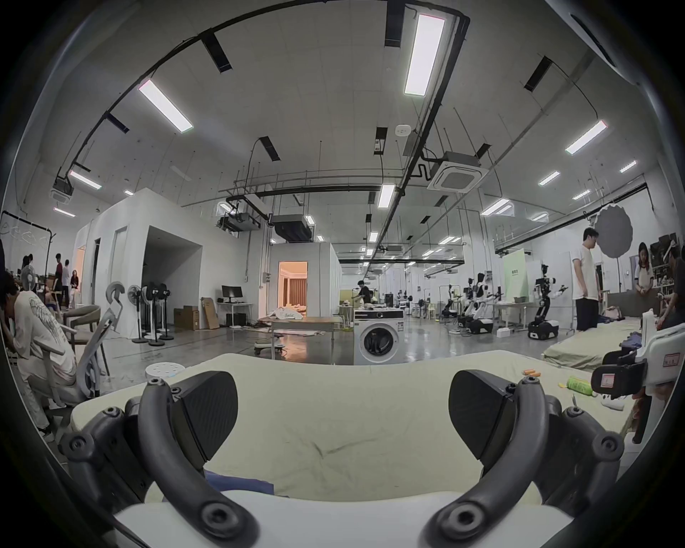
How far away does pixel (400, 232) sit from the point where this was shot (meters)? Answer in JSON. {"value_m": 9.56}
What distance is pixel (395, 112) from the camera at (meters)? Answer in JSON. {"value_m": 3.85}
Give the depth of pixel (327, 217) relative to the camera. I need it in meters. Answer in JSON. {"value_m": 9.62}
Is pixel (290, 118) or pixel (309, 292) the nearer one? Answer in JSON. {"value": "pixel (290, 118)"}
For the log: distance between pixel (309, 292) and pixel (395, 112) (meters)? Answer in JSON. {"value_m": 6.38}
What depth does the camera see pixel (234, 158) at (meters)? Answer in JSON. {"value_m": 5.35}
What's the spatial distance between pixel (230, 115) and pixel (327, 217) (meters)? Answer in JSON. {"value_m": 6.55}
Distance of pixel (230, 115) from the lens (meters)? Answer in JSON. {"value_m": 3.54}
